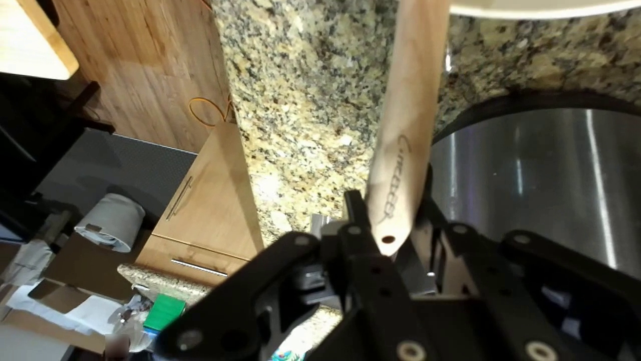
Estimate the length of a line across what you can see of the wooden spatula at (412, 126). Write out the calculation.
Real size: about 2.0 cm
Edges: (381, 121), (432, 130)
Size in pixels = sqrt((432 - 381)^2 + (130 - 121)^2) = 52 px
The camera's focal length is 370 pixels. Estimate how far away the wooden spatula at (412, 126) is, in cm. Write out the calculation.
Depth = focal length * real size / size in pixels = 370 * 2.0 / 52 = 14.2 cm
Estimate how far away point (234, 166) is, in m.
1.56
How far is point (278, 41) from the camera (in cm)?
32.6
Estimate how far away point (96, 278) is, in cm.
310.5
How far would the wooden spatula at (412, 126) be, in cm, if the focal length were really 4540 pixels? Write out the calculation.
Depth = focal length * real size / size in pixels = 4540 * 2.0 / 52 = 174.6 cm
